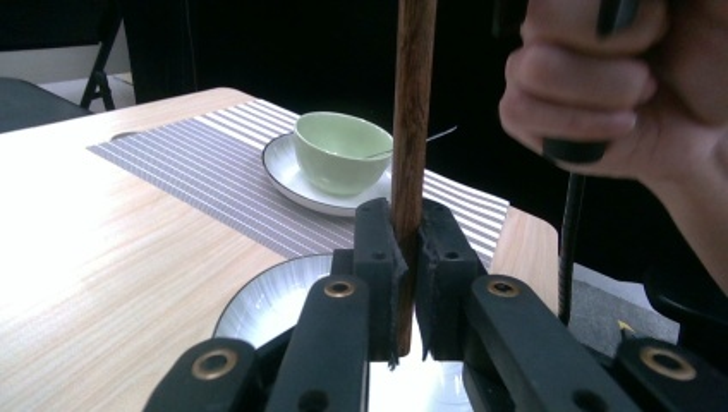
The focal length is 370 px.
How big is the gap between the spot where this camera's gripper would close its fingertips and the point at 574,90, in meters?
0.078

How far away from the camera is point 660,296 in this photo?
389 millimetres

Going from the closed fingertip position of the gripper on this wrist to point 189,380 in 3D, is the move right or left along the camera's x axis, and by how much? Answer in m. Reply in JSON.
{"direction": "left", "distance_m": 0.035}

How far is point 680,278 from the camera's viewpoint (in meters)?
0.410

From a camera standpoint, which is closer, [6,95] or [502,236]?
[502,236]

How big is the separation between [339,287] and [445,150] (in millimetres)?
1221

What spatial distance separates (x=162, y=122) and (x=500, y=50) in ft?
3.026

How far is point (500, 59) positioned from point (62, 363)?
1.139 m

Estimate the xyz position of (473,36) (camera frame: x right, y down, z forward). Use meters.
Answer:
(0.312, -0.488, 1.072)

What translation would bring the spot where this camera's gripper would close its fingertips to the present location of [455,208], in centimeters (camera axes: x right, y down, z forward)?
(11.2, -0.3, 38.8)

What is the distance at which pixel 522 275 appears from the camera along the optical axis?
1.363 feet

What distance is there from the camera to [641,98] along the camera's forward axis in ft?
0.425

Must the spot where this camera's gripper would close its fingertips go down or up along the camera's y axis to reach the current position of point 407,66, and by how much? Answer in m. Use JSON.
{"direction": "up", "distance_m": 0.038}

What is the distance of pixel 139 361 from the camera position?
237mm

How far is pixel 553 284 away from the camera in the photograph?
0.416 metres

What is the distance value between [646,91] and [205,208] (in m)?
0.362

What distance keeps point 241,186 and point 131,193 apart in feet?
0.352

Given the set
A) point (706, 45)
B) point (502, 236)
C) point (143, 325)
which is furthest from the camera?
point (502, 236)

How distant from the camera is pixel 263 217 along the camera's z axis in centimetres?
38.9

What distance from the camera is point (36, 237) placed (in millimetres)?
297

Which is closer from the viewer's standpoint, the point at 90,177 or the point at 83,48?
the point at 90,177

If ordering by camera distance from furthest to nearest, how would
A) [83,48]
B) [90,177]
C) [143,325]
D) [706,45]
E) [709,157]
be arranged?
1. [83,48]
2. [90,177]
3. [143,325]
4. [709,157]
5. [706,45]

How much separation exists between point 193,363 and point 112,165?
1.393ft

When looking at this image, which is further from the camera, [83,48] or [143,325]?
[83,48]

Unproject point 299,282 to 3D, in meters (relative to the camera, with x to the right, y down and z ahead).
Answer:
(-0.051, 0.060, 0.289)

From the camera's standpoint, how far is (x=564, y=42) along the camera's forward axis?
4.79 inches

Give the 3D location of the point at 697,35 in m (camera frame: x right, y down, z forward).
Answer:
(0.108, -0.056, 0.121)
